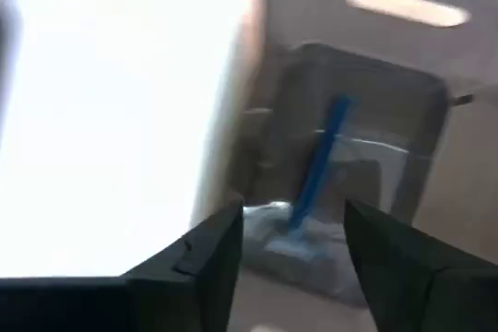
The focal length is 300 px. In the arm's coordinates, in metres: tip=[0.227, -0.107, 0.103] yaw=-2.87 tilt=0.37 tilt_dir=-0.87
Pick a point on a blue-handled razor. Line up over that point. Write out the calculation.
Blue-handled razor: pixel (314, 175)
Going straight down, the gripper lands at: (310, 187)
Error right in the image ≈ 0.002 m
Error up in the image ≈ 0.009 m
Image right, in the arm's axes = (cos(yaw), sin(yaw)) = (cos(-2.87), sin(-2.87)) = (-0.963, -0.268)
Image up, in the arm's axes = (-sin(yaw), cos(yaw)) = (0.268, -0.963)
Move = error right × image right + error up × image up = 0.002 × (-0.963, -0.268) + 0.009 × (0.268, -0.963) = (0.000, -0.009) m
Target = tip + move = (0.227, -0.107) + (0.000, -0.009) = (0.227, -0.116) m
Length of the move = √(0.000² + (-0.009)²) = 0.009 m
Lined up to begin with (within 0.02 m)? 0.009 < 0.02, so yes
